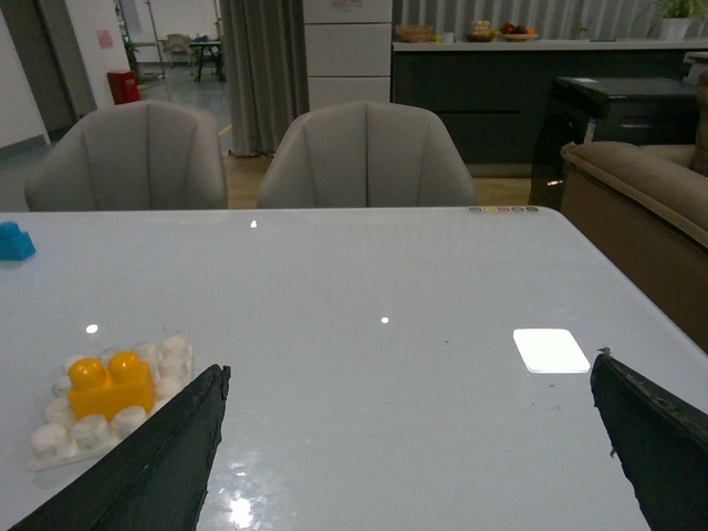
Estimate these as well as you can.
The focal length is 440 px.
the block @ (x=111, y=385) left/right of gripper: left
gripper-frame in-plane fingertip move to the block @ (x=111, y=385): 21.8 cm to the left; 20.4 cm down
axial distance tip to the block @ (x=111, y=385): 20.0 cm
